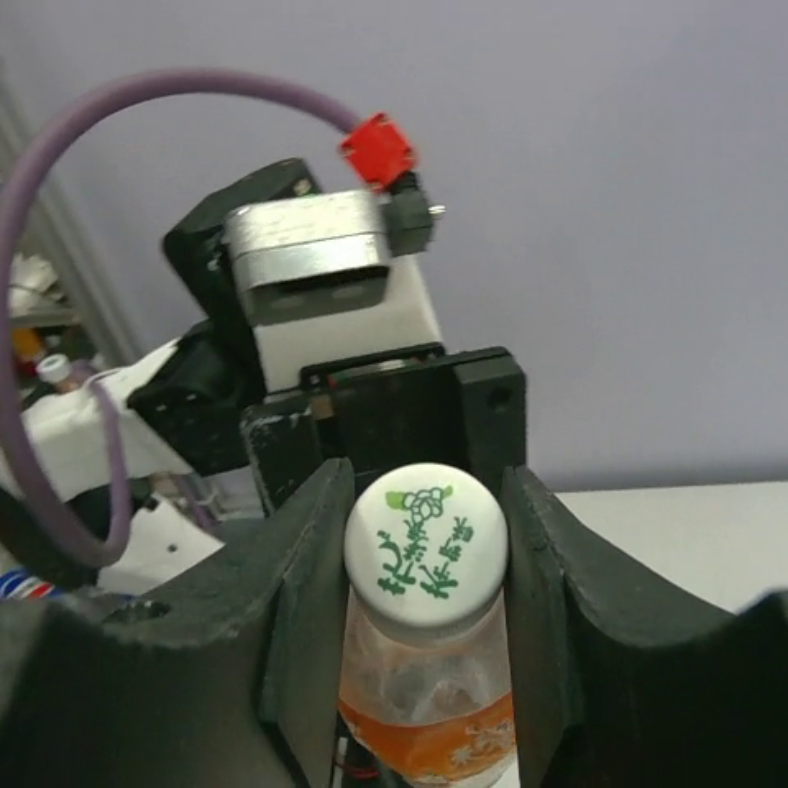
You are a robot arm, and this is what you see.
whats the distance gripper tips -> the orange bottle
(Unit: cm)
4.1

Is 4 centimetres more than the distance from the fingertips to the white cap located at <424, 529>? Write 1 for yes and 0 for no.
1

